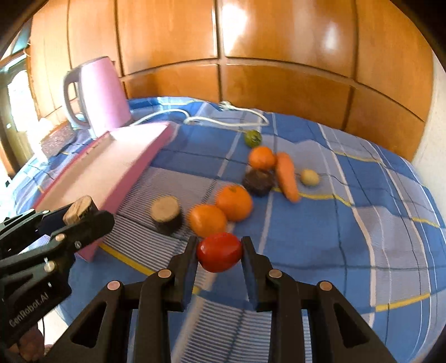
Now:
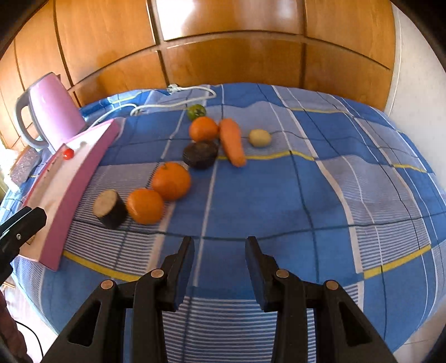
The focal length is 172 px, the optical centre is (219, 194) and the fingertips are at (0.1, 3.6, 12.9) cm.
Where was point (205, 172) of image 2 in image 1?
[261, 200]
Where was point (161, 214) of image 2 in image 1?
[222, 232]
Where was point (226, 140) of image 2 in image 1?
[282, 174]
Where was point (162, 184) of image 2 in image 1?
[228, 205]
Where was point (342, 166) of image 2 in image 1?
[371, 215]
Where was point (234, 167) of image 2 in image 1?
[288, 201]
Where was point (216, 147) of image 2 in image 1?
[273, 178]
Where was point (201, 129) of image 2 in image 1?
[261, 158]
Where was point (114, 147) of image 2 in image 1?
[166, 151]
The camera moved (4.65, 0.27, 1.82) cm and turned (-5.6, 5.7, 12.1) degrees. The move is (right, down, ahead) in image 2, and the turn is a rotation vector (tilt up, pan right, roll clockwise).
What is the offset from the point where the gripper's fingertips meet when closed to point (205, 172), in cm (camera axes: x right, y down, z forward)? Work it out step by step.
In image 1: (261, 200)
Lens distortion: small
Corrected for the turn = (261, 200) rotated by (5.6, -5.7, -12.1) degrees = (242, 176)
Parallax in x = 242 − 205 = 37 px
Pixels from centre = 242 − 219 = 23 px
Depth = (focal length × move right − pixels from centre × move ahead) ÷ parallax = (172 × 4.65 − 23 × 1.82) ÷ 37 = (799.8 − 41.86) ÷ 37 = 757.94 ÷ 37 = 20.5 cm
Right of the camera = (x − centre x) × depth ÷ focal length = (205 − 219) × 20.5 ÷ 172 = -1.7 cm
Down from the camera = (y − centre y) × depth ÷ focal length = (172 − 194) × 20.5 ÷ 172 = -2.6 cm
Offset = (right, down, depth) − fingertips = (-1.7, -2.6, 20.5) − (0.1, 3.6, 12.9) = (-1.8, -6.2, 7.6) cm
Between the fingers? no
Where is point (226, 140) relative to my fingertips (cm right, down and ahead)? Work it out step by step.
In image 1: (282, 174)
Lens distortion: too large to triangulate
Estimated depth ≈ 20.4 cm
Right of the camera ≈ 0.9 cm
Down from the camera ≈ -6.7 cm
Offset = (right, down, depth) − fingertips = (0.9, -6.7, 20.4) − (0.1, 3.6, 12.9) = (0.8, -10.3, 7.5) cm
Between the fingers? no
